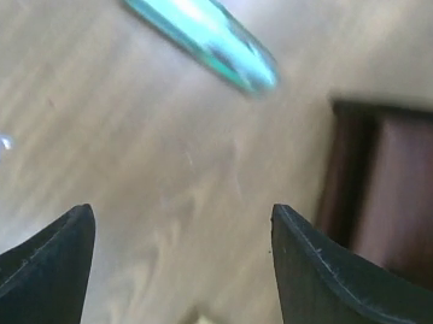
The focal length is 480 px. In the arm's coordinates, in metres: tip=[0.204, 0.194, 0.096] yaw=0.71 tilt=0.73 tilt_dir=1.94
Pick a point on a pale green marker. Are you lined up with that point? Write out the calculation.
Pale green marker: at (196, 20)
Going straight down, the gripper lands at: (135, 164)
Offset right in the image: about 0.027 m
Offset up in the image: about 0.067 m
Image right, in the arm's axes = (cos(yaw), sin(yaw)) = (cos(0.71), sin(0.71)) = (0.758, 0.652)
Image up, in the arm's axes = (-sin(yaw), cos(yaw)) = (-0.652, 0.758)
Move = offset right * image right + offset up * image up = 0.027 * (0.758, 0.652) + 0.067 * (-0.652, 0.758) = (-0.023, 0.068) m
Goal = tip + move = (0.204, 0.194) + (-0.023, 0.068) = (0.181, 0.262) m
Length of the move = sqrt((-0.023)^2 + 0.068^2) = 0.072 m
Lined up (within 0.02 m)? 0.072 >= 0.02, so no
